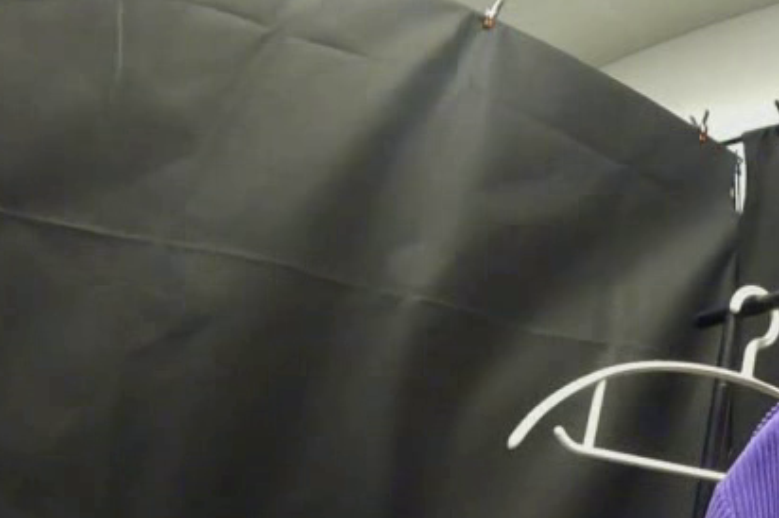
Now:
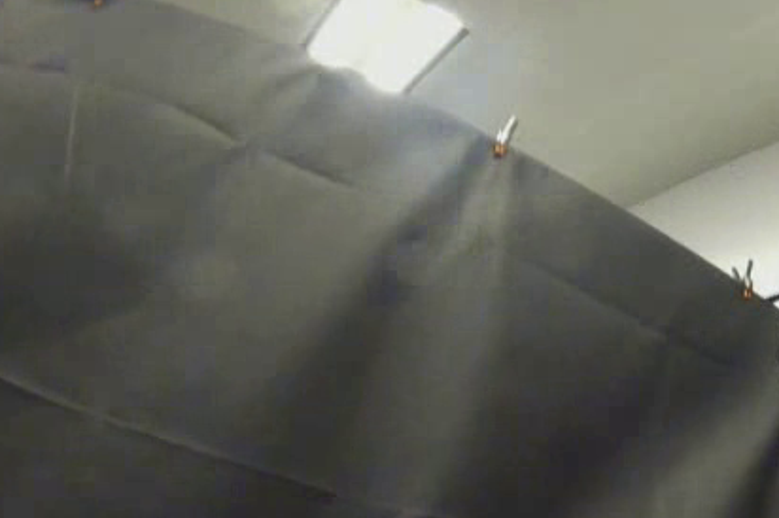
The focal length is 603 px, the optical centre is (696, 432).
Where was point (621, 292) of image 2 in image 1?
[588, 132]
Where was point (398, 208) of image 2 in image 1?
[402, 70]
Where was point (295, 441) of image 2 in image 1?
[323, 248]
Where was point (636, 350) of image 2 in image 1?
[599, 180]
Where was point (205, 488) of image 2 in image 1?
[250, 288]
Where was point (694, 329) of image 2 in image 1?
[653, 163]
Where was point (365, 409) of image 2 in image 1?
[379, 222]
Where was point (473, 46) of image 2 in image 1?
out of view
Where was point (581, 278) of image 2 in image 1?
[554, 121]
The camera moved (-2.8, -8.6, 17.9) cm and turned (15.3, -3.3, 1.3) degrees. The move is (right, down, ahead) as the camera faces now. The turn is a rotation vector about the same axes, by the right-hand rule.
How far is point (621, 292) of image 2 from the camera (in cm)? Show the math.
Same point in image 1: (588, 132)
Lens distortion: too large to triangulate
Depth ≈ 92.9 cm
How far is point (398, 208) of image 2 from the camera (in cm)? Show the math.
Same point in image 1: (402, 70)
Lens distortion: too large to triangulate
Depth ≈ 69.7 cm
